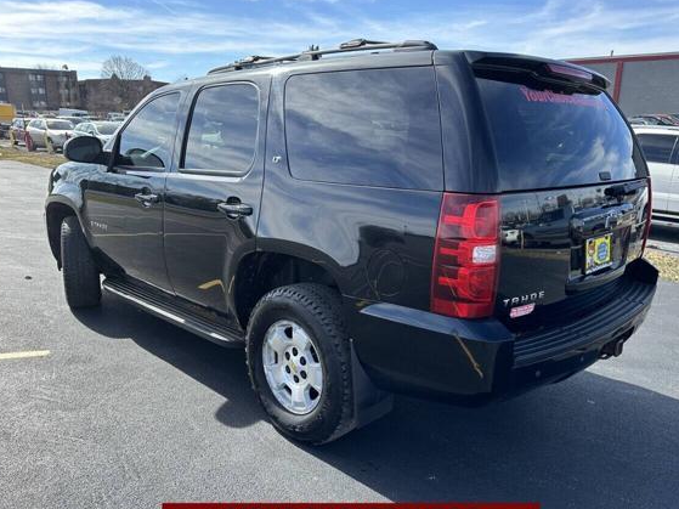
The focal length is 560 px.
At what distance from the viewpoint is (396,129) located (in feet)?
8.27

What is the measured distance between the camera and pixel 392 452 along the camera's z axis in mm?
2987

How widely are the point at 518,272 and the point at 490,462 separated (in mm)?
1148

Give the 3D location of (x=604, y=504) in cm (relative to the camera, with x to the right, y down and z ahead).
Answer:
(124, 117, 257)

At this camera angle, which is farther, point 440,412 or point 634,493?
point 440,412

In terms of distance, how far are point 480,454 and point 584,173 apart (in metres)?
1.56

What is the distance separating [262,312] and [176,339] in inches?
70.7

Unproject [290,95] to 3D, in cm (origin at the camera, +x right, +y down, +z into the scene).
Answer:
(-26, -85, 302)

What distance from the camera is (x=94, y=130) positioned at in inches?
881

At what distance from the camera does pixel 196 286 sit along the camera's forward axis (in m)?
3.57

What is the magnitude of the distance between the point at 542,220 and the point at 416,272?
609 millimetres

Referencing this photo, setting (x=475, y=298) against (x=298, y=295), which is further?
(x=298, y=295)

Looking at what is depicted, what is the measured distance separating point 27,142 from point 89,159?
26437 mm

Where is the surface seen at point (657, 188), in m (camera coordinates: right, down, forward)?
(5.32, -1.09, 9.25)

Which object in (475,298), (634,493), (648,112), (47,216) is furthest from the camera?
(648,112)

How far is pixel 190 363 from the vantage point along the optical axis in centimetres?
404

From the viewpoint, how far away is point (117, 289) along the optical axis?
436 cm

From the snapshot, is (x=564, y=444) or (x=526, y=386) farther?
(x=564, y=444)

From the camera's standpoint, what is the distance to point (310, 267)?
3070 millimetres

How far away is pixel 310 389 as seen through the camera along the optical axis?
9.77 feet

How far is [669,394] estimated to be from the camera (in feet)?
12.1

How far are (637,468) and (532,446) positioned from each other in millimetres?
523

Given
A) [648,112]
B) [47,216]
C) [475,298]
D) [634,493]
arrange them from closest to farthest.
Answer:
[475,298] < [634,493] < [47,216] < [648,112]
